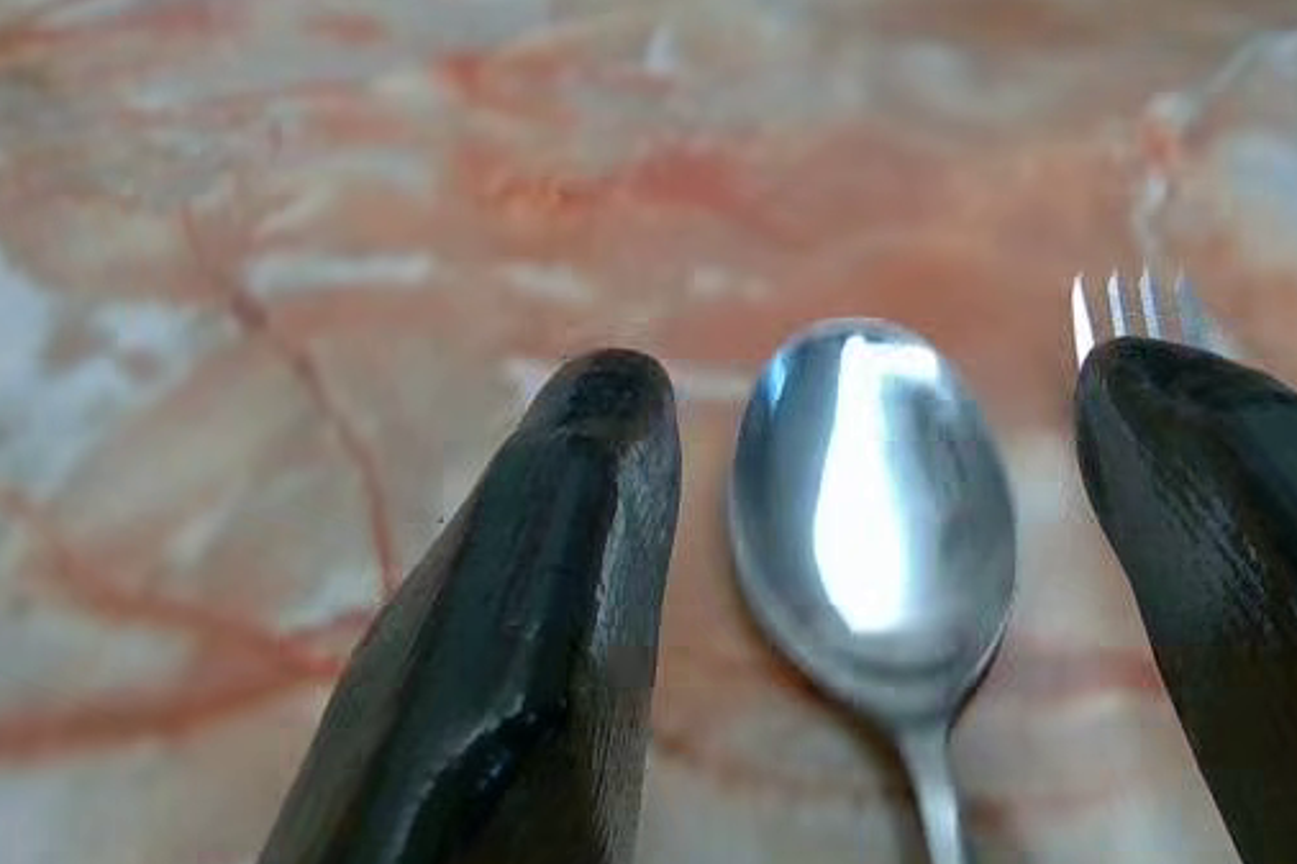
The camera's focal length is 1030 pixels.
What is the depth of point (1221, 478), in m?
0.073
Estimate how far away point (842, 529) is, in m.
0.138
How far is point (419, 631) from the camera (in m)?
0.062
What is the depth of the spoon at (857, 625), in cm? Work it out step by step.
True size ≈ 3.1 cm
Opposite edges: (762, 625), (1006, 625)
Apparent size = 1006 - 762 = 244 px
Distance = focal length · true size / apparent size = 1030 · 3.1 / 244 = 13.1 cm
